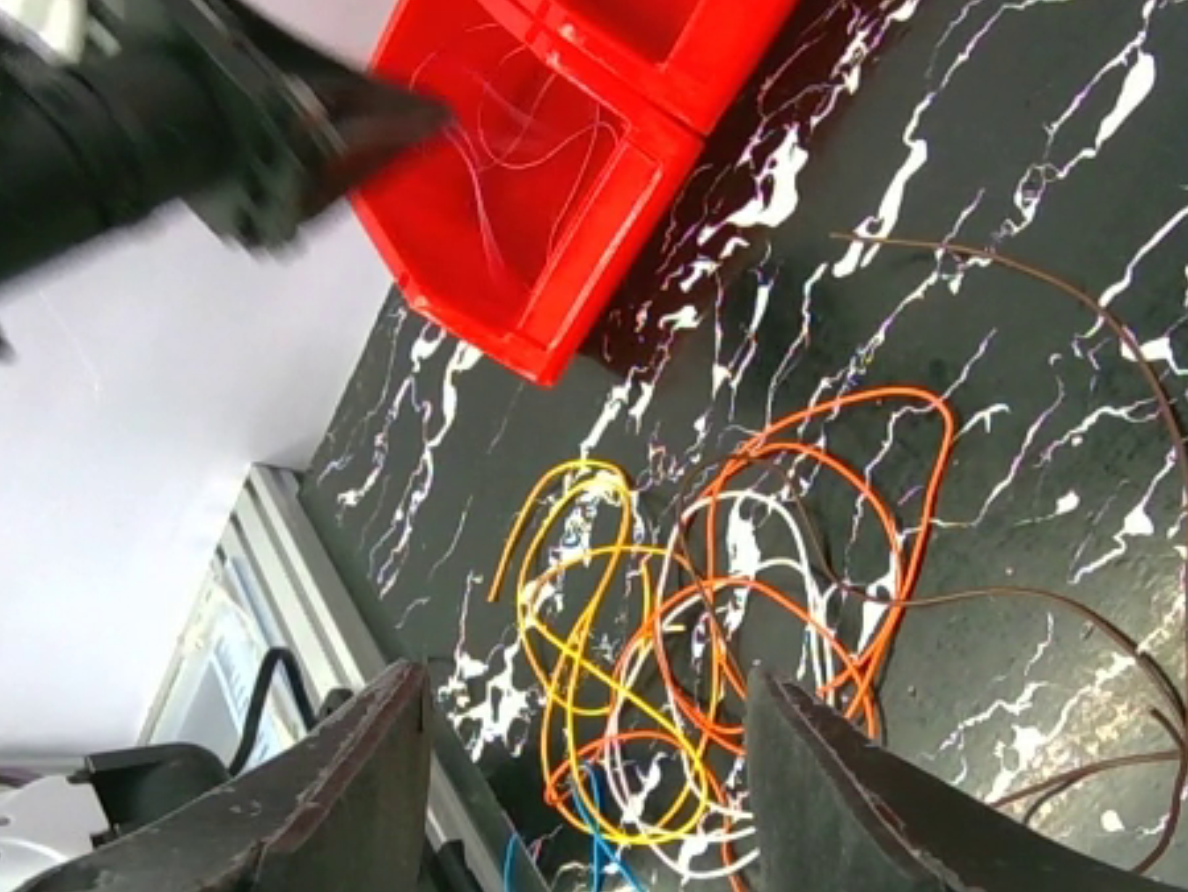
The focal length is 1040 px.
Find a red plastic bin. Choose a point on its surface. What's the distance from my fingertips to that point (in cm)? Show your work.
Where the fingertips would meet: pixel (586, 684), depth ≈ 14.9 cm
Red plastic bin: pixel (579, 157), depth ≈ 48.7 cm
Ahead = object depth − fingertip depth = 48.7 − 14.9 = 33.8 cm
Right of the fingertips ≈ -0.8 cm
Down from the fingertips ≈ -20.5 cm
Total distance = √(ahead² + right² + down²) = √(33.8² + (-0.8)² + (-20.5)²) = 39.5 cm
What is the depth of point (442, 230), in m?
0.505
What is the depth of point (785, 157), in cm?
39.7
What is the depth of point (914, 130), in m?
0.356
